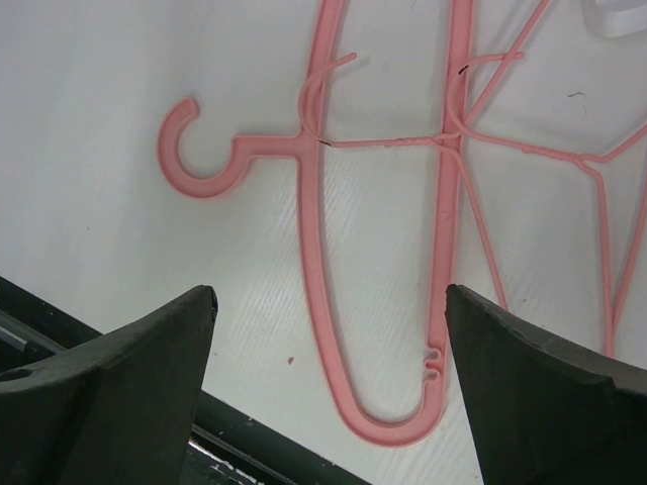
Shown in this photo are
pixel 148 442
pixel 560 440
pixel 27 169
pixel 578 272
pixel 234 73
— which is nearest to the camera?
pixel 560 440

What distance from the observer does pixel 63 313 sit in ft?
1.248

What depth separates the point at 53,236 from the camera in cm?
37.5

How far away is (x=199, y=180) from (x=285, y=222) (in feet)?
0.249

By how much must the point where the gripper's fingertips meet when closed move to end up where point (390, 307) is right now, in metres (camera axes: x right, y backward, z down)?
(0.046, -0.162, 0.029)

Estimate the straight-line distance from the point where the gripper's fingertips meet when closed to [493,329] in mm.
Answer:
58

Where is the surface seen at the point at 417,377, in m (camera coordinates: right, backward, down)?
(0.067, -0.310, 0.096)

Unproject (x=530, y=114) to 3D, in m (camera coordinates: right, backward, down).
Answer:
(0.136, -0.283, -0.084)

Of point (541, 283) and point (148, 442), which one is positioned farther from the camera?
point (541, 283)

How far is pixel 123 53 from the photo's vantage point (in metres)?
0.349

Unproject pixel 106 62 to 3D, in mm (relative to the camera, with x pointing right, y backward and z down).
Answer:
(-173, -353, -145)

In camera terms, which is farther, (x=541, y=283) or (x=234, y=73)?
(x=234, y=73)

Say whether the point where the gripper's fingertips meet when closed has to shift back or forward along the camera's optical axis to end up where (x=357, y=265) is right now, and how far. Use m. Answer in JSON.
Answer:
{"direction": "forward", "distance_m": 0.165}

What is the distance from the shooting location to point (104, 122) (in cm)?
35.6

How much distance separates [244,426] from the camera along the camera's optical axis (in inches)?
13.65

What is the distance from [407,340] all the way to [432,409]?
0.172ft

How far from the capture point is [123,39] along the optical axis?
1.142 ft

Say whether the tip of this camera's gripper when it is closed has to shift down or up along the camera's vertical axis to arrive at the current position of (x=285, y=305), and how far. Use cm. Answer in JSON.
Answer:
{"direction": "down", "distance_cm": 3.0}

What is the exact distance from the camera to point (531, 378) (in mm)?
86

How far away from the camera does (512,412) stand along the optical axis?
0.307 feet

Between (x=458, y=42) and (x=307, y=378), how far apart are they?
0.855ft

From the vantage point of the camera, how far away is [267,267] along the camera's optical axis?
0.331 meters

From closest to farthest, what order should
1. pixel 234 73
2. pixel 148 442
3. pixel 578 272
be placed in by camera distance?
pixel 148 442
pixel 578 272
pixel 234 73

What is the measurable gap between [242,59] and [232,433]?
0.291 meters

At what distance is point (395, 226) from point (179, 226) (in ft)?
0.553

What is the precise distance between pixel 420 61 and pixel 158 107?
20.2 centimetres
